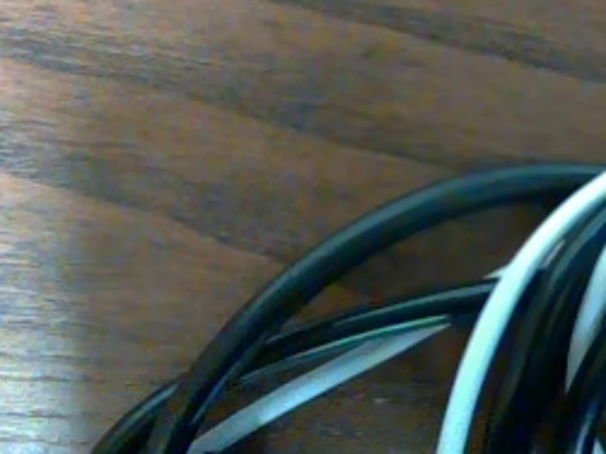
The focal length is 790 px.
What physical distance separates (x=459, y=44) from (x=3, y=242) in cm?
5.9

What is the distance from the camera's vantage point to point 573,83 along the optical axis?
0.304 ft

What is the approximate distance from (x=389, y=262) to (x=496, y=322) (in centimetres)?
1.6

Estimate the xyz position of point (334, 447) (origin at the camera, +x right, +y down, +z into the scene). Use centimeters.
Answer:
(0.4, 2.8, 10.0)

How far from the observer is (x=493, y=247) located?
3.77 inches

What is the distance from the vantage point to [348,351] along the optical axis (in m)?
0.10

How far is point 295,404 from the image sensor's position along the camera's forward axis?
99 millimetres

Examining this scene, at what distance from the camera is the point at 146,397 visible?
10.1 centimetres

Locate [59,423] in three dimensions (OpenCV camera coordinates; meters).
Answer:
(-0.029, 0.024, 0.102)

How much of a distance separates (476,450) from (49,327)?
0.178 feet

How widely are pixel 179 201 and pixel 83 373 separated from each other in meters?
0.02

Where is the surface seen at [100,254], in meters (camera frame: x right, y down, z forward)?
(-0.023, 0.003, 0.100)

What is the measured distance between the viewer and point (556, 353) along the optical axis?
8.9cm

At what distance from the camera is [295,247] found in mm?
98

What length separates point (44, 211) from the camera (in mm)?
100

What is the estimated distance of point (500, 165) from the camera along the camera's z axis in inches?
3.72
